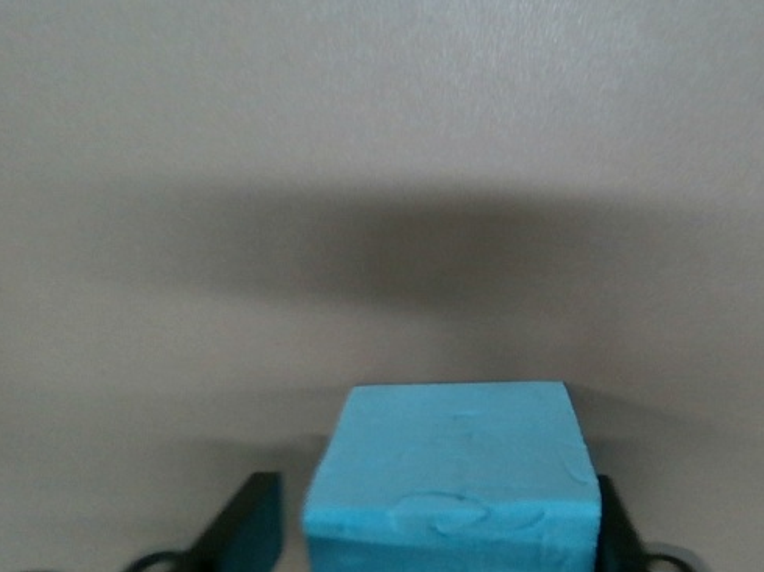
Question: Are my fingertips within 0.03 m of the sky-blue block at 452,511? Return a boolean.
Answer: False

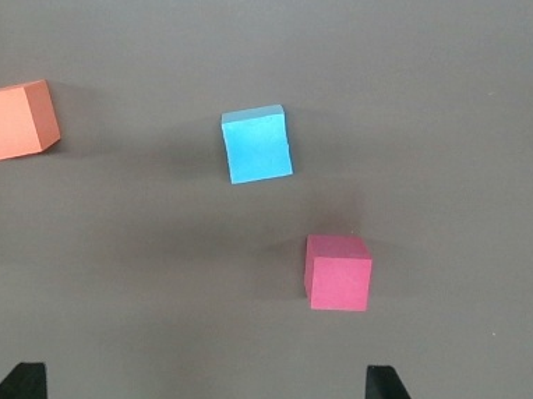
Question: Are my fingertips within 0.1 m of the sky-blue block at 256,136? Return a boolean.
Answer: False

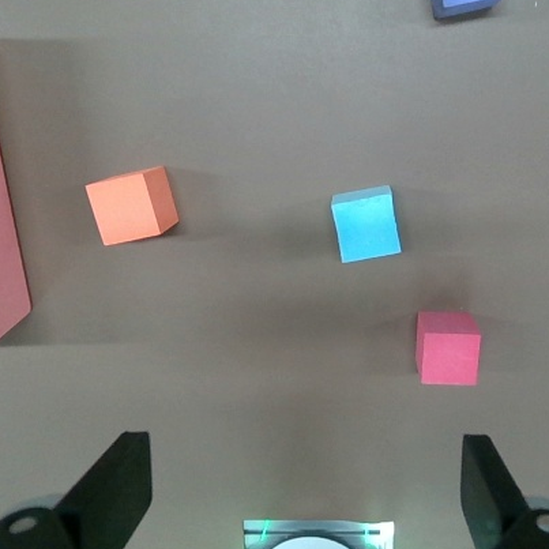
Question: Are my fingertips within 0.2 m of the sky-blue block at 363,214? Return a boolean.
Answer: False

